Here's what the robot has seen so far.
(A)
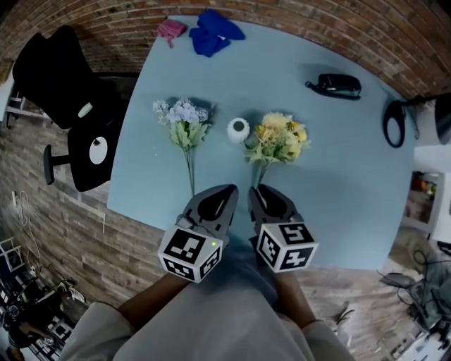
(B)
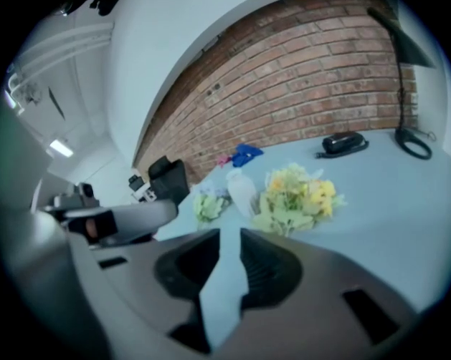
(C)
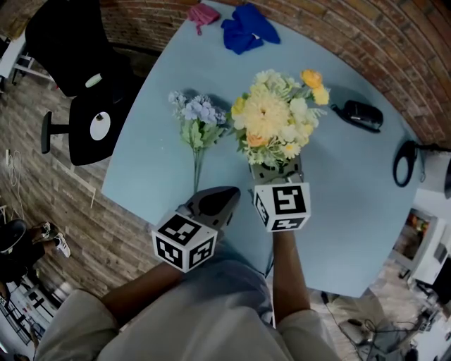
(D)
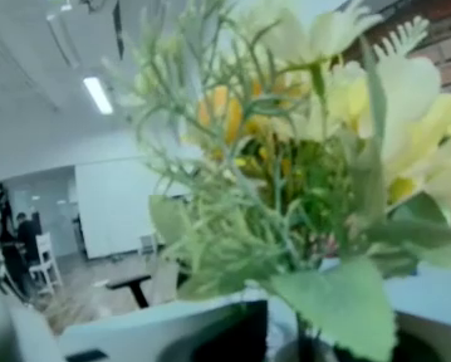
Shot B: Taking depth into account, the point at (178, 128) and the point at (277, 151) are 86.6 centimeters apart.
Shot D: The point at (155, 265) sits 303.9 centimeters from the camera.
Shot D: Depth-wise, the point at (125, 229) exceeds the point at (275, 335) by 384.1 centimeters.
